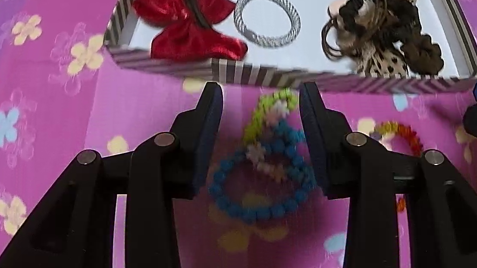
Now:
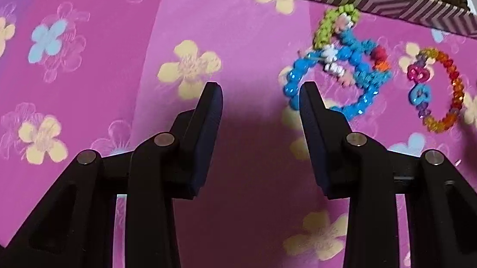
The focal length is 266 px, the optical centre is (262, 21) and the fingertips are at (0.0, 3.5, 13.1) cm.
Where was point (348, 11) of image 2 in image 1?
[283, 98]
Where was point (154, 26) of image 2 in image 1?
[89, 122]
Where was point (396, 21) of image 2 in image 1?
[348, 94]
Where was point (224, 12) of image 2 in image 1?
[151, 108]
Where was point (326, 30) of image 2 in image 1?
[257, 123]
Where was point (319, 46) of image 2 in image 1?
[245, 146]
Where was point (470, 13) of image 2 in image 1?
[439, 77]
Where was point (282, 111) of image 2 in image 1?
[209, 209]
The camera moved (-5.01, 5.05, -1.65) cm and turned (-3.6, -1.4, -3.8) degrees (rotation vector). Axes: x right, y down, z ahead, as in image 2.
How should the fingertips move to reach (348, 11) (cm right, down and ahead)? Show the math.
In image 1: (283, 98)
Lens distortion: small
Without the rotation = (283, 98) rotated by (3.6, 1.4, 3.8) degrees = (285, 82)
Parallax in y = 82 - 11 = 71 px
Pixels from centre = 82 - 21 = 61 px
Depth = (focal length × move down - pixels from centre × move ahead) / parallax = (266 × 5.05 - 61 × (-1.65)) / 71 = (1343.3 - (-100.65)) / 71 = 1443.95 / 71 = 20.3 cm
Right of the camera ≈ 6.8 cm
Down from the camera ≈ -0.8 cm
From the fingertips = (right, down, depth) - fingertips = (6.8, -0.8, 20.3) - (0.0, 3.5, 13.1) = (6.8, -4.3, 7.2) cm
Would the fingertips close on that exact spot? no
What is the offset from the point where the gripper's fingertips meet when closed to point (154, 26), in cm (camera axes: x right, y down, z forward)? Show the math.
In image 1: (89, 122)
Lens distortion: too large to triangulate
Depth by eye ≈ 17.7 cm
Right of the camera ≈ -7.6 cm
Down from the camera ≈ 0.3 cm
From the fingertips = (right, down, depth) - fingertips = (-7.6, 0.3, 17.7) - (0.0, 3.5, 13.1) = (-7.6, -3.2, 4.6) cm
Would the fingertips close on that exact spot? no
